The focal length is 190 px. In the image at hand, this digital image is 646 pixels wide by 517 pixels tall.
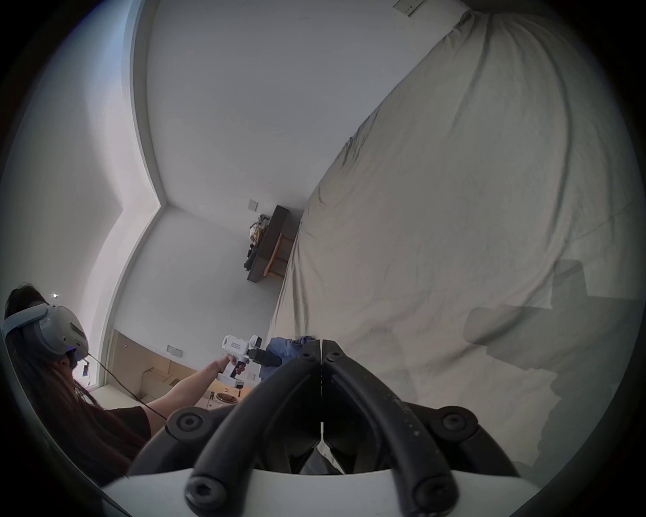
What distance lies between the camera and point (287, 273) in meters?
1.293

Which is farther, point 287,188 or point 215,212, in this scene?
point 215,212

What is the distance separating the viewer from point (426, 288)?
0.883 feet

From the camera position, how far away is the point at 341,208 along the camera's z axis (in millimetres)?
787

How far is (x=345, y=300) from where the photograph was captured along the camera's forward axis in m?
0.483

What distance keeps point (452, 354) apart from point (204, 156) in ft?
6.848

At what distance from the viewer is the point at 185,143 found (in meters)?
1.266

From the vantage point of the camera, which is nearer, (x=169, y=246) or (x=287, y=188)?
(x=287, y=188)

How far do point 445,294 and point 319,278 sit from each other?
1.674 feet

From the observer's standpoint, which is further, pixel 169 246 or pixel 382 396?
pixel 169 246

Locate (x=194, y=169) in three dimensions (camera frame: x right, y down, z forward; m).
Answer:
(-1.341, -0.930, 1.567)

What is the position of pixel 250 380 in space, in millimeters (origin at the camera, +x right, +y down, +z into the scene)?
(-912, 1531, 1974)

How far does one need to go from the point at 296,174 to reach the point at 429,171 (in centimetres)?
135.0

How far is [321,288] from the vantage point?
0.650 metres

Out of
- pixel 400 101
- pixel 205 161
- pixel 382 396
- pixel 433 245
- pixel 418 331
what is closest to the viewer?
pixel 382 396

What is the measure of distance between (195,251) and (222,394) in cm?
287.3

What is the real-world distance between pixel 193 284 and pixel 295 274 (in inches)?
71.97

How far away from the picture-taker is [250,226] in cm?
226.0

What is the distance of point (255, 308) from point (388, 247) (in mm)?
2290

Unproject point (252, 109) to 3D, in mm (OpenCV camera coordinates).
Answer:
(-494, -1040, 1012)

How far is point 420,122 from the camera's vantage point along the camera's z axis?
0.427m

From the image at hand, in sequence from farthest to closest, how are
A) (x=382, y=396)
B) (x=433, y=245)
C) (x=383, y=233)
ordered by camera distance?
(x=383, y=233)
(x=433, y=245)
(x=382, y=396)

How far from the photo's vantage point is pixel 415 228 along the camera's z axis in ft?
1.113
